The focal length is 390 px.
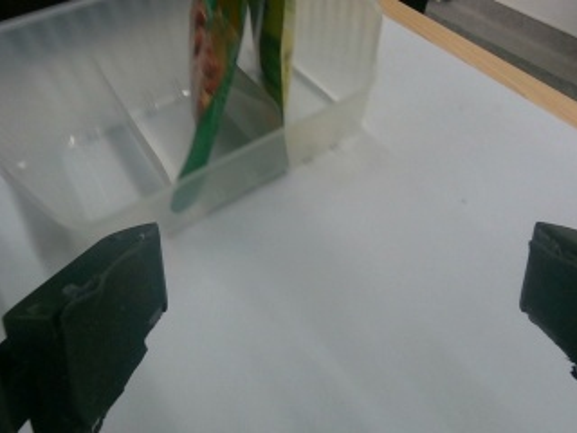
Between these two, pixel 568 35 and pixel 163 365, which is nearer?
pixel 163 365

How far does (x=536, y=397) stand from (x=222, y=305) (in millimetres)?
177

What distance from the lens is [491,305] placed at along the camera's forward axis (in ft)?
0.737

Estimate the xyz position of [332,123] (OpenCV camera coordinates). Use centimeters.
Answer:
(3.1, -6.5, 27.3)

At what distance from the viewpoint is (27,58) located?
267mm

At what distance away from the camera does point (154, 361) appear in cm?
21.9

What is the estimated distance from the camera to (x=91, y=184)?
0.294m

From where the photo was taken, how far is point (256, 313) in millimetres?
231

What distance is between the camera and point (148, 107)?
33.3 centimetres

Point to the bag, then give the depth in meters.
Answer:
[213, 67], 0.212 meters

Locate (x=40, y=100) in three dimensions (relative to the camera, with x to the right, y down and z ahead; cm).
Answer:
(-17.3, -8.2, 28.2)

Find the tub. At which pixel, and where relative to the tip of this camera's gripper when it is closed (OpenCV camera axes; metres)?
[91, 154], offset (-0.168, -0.055, 0.200)

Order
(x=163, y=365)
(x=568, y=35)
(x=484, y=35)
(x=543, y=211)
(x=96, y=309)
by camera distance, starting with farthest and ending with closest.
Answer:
(x=484, y=35)
(x=568, y=35)
(x=543, y=211)
(x=163, y=365)
(x=96, y=309)

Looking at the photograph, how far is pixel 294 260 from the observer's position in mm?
249

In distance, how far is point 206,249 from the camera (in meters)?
0.257

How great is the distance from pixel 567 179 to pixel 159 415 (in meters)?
0.308

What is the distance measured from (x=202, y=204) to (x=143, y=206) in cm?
4.3

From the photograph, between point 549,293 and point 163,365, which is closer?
point 549,293

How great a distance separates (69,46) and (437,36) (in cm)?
35.3
